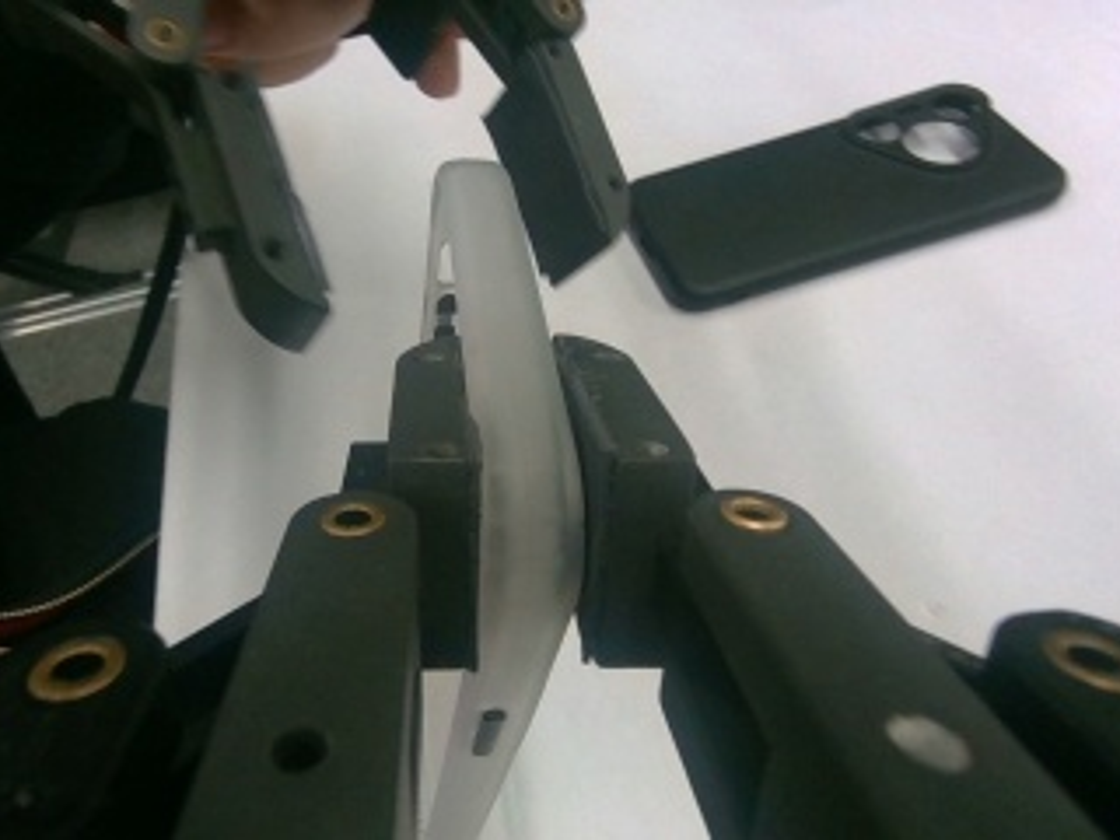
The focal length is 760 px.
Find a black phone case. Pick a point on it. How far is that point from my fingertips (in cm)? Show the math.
Where the fingertips would meet: at (513, 464), depth ≈ 11.2 cm
Black phone case: at (771, 215), depth ≈ 31.4 cm
Forward = object depth - fingertip depth = 31.4 - 11.2 = 20.2 cm
Right of the fingertips ≈ 12.3 cm
Down from the fingertips ≈ -9.1 cm
Straight-line distance = √(forward² + right² + down²) = √(20.2² + 12.3² + (-9.1)²) = 25.3 cm
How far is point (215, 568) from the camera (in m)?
0.273
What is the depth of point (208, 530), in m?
0.284
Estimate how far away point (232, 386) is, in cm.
32.4
